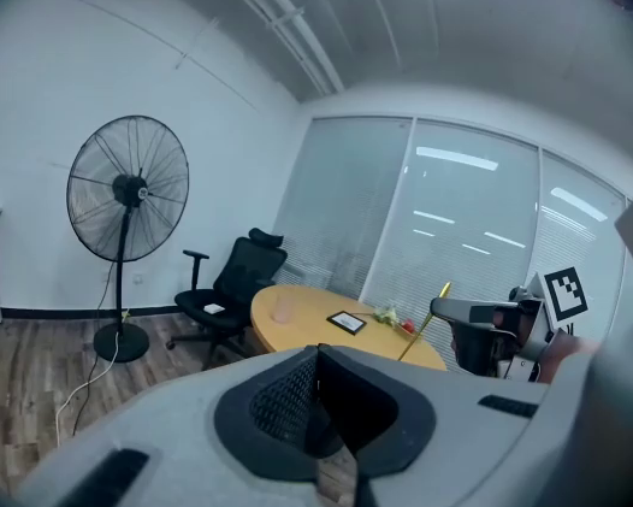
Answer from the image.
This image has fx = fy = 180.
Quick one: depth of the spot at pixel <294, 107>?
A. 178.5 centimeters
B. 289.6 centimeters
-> A. 178.5 centimeters
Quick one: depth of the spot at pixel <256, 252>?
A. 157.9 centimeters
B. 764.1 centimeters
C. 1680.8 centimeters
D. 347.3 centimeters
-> A. 157.9 centimeters
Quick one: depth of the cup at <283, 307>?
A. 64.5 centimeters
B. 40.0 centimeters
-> A. 64.5 centimeters
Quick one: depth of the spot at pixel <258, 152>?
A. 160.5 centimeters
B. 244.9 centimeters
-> A. 160.5 centimeters
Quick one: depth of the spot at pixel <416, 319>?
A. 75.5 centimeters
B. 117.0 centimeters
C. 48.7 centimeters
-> B. 117.0 centimeters
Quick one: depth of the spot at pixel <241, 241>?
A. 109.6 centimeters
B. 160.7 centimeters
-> B. 160.7 centimeters
